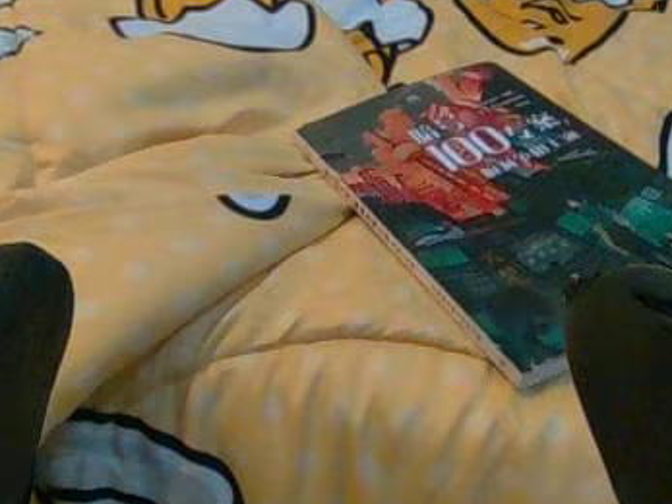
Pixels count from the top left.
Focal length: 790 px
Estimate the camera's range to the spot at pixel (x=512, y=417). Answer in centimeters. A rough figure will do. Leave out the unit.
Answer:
33
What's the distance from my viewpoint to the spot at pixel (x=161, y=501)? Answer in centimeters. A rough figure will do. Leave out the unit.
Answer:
34
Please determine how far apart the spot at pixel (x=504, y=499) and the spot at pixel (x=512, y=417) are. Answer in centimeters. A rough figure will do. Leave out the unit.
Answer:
3
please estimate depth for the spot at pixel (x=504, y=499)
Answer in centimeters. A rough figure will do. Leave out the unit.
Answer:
32
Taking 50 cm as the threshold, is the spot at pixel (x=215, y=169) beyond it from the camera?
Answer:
No.
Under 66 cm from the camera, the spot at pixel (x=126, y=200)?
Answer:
Yes.
